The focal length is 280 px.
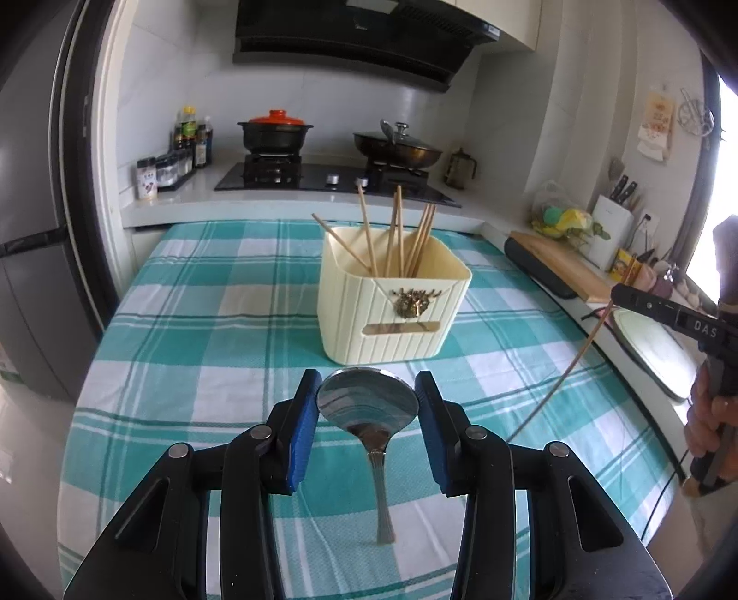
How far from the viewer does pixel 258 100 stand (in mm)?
862

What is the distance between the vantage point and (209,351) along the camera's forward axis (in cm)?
31.1

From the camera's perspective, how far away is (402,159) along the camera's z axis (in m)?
0.82

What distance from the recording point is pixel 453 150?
1.20 m

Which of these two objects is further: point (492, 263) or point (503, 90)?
point (503, 90)

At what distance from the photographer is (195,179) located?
719 millimetres

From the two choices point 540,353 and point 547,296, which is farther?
point 547,296

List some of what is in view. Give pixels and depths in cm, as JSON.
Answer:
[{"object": "cream utensil holder", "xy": [392, 300], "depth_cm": 29.1}]

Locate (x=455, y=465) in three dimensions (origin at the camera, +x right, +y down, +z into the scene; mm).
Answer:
(23, 42, 64)

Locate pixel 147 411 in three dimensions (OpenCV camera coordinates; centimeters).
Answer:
(-23.4, 11.4, 22.2)

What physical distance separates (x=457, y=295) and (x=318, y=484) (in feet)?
0.81

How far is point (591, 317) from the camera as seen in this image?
461 mm

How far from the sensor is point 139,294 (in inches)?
14.09

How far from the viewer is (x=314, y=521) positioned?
187mm

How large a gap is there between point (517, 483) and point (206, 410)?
0.29m

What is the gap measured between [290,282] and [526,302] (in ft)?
1.60

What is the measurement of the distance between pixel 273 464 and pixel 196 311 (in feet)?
1.21

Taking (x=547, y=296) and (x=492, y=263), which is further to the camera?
(x=492, y=263)
